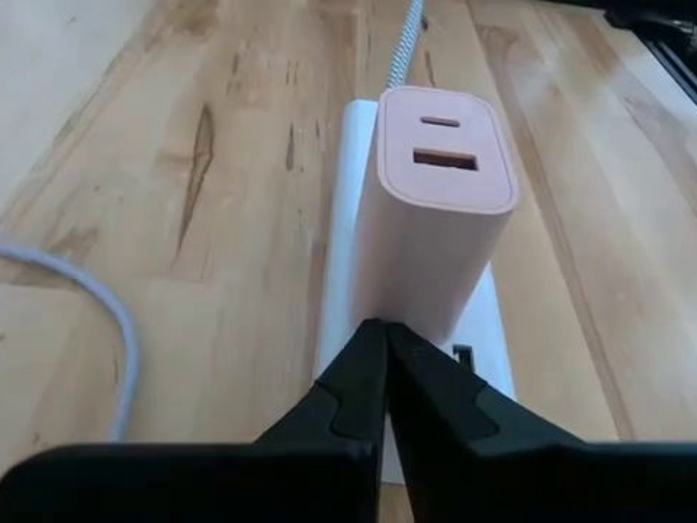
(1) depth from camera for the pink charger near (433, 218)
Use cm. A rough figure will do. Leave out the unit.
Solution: 9
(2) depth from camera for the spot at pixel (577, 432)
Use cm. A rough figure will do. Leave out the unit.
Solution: 16
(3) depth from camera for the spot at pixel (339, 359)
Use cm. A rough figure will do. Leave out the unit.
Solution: 8
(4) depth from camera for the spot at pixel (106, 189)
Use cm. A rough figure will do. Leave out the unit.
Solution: 20
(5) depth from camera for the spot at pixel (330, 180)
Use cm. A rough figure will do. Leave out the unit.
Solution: 22
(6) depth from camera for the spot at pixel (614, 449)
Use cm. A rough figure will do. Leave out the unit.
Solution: 4
